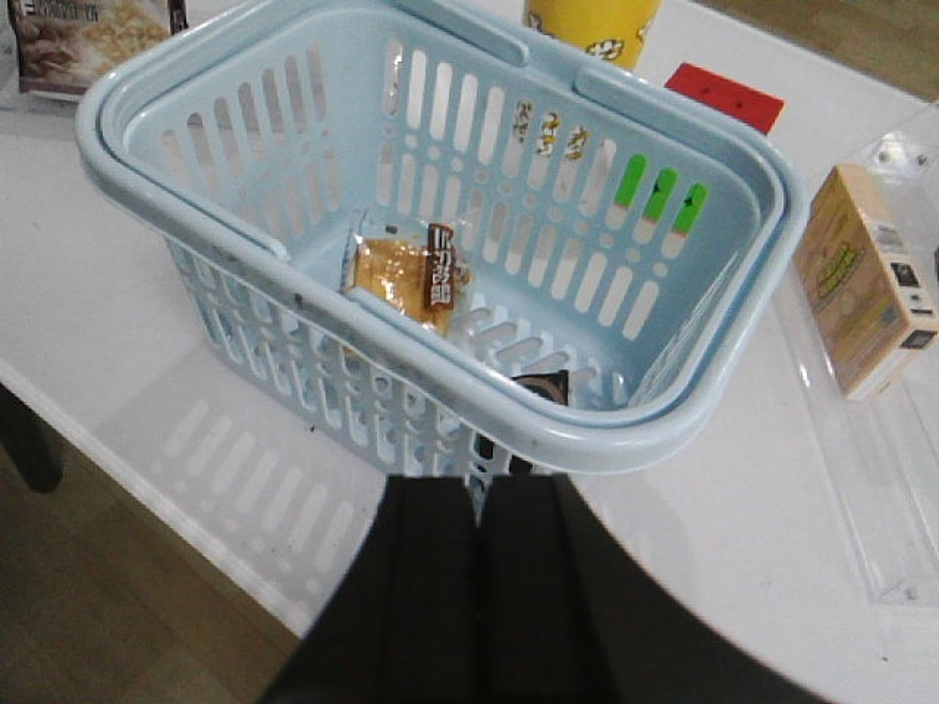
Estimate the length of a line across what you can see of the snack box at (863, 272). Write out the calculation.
True size ≈ 15.8 cm
Edges: (829, 174), (898, 374)
Size in pixels = √((898 - 829)² + (374 - 174)²) = 212 px
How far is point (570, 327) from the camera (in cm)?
50.8
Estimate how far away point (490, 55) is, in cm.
42.2
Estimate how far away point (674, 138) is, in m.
0.391
